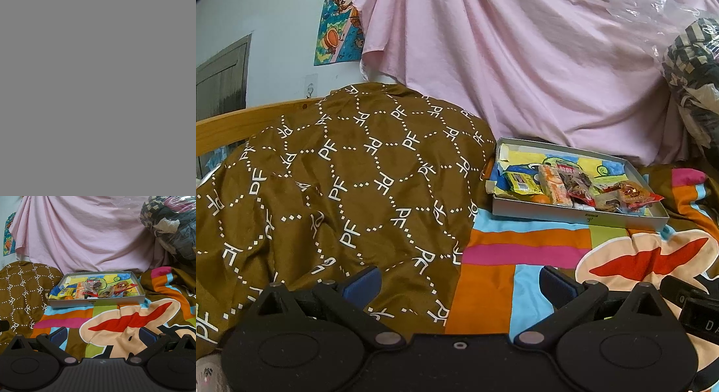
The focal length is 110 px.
Let me know the depth of the colourful cartoon bedspread at (132, 319). Answer in centimetres. A rough figure will do.
Answer:
The colourful cartoon bedspread at (132, 319) sits about 31 cm away.
Let me know the depth of the small orange fruit at (69, 298). Answer in centimetres. A rough figure will do.
Answer:
The small orange fruit at (69, 298) sits about 39 cm away.
Let me know the depth of the pink sheet at (80, 233). Answer in centimetres. A rough figure will do.
Answer:
The pink sheet at (80, 233) sits about 55 cm away.
Let me know the depth of the red packet at (121, 286). Answer in centimetres. A rough figure will do.
Answer:
The red packet at (121, 286) sits about 40 cm away.
Let me know the depth of the orange-and-white wrapped bar at (80, 291). Answer in centimetres. A rough figure will do.
Answer:
The orange-and-white wrapped bar at (80, 291) sits about 42 cm away.
Let me know the depth of the shallow grey cardboard box lid at (96, 302). Answer in centimetres. A rough figure will do.
Answer:
The shallow grey cardboard box lid at (96, 302) sits about 37 cm away.
